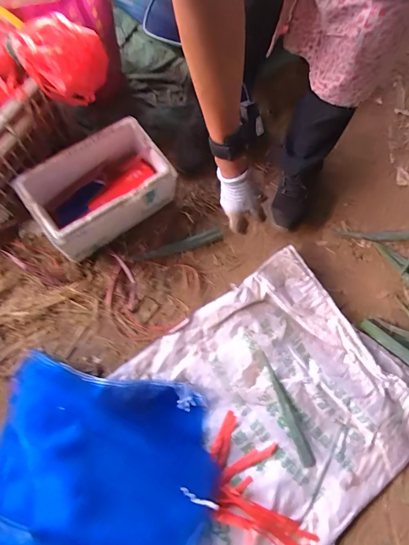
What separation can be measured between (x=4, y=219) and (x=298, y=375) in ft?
2.479

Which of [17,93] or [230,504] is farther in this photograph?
[230,504]

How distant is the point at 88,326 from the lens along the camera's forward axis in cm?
80.2

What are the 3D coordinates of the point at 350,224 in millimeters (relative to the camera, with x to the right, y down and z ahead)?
(382, -127, 867)

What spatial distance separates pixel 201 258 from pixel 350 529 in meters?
0.654

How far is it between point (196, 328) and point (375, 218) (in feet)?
1.805

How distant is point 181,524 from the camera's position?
0.663 meters

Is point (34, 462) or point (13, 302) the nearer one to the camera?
point (34, 462)

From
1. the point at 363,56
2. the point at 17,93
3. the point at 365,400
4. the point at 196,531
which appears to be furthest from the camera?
the point at 365,400

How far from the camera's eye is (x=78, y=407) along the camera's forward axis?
698 mm

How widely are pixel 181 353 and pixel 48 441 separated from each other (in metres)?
0.307

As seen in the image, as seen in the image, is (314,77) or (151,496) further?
(151,496)

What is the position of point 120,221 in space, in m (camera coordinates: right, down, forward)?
(-0.186, -0.116, 0.741)

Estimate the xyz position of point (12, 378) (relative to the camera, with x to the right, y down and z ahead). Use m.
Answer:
(-0.433, 0.237, 0.780)

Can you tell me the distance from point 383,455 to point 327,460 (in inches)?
4.77

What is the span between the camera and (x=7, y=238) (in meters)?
0.806

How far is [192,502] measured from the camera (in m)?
0.677

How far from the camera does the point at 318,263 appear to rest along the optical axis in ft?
2.760

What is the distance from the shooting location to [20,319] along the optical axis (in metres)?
0.772

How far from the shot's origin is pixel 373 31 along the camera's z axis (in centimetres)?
42.6

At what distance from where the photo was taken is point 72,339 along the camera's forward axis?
79.7 centimetres

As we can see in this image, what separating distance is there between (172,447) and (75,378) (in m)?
0.249

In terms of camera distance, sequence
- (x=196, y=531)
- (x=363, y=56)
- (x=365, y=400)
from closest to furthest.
(x=363, y=56), (x=196, y=531), (x=365, y=400)
